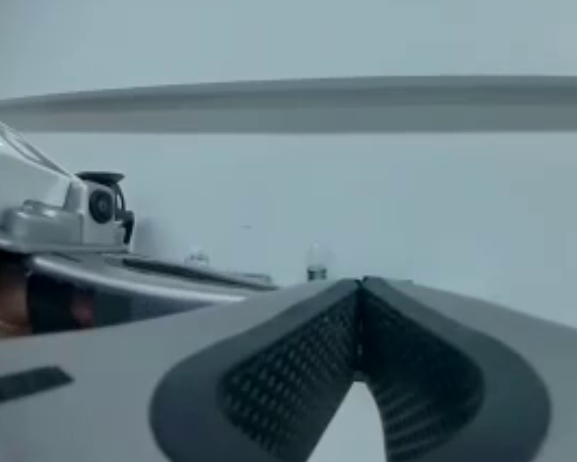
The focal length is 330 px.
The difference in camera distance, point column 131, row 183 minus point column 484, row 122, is 494 millimeters.
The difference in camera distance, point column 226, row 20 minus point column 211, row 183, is -261 millimeters.
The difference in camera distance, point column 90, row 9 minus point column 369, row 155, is 173 millimeters.
